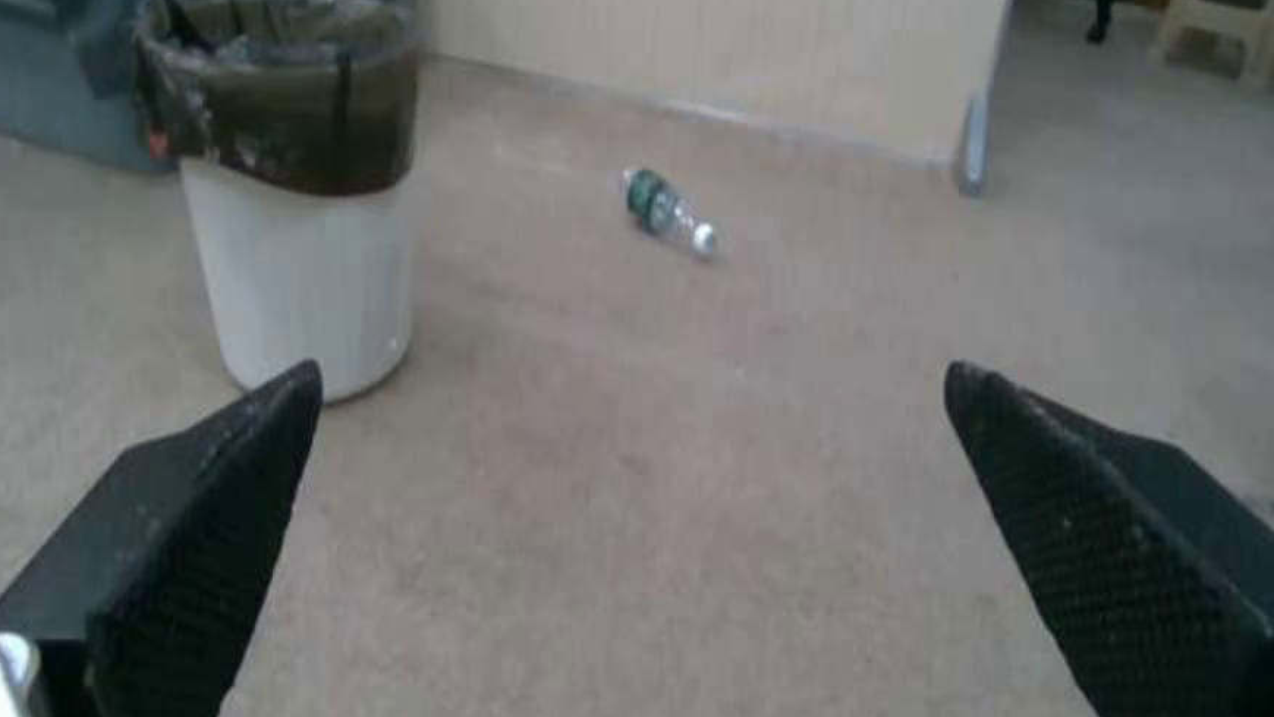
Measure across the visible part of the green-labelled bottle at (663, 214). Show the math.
Real size ≈ 16.6 cm
Endpoints: (623, 172), (706, 259)
Size in pixels = sqrt((706 - 623)^2 + (259 - 172)^2) = 120 px
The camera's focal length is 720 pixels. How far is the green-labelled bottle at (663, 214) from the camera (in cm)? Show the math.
Distance = focal length * real size / size in pixels = 720 * 16.6 / 120 = 99.6 cm
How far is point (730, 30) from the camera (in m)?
1.481
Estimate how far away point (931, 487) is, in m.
0.638
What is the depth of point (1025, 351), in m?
0.837
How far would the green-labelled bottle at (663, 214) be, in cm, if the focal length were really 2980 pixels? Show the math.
Distance = focal length * real size / size in pixels = 2980 * 16.6 / 120 = 412.2 cm
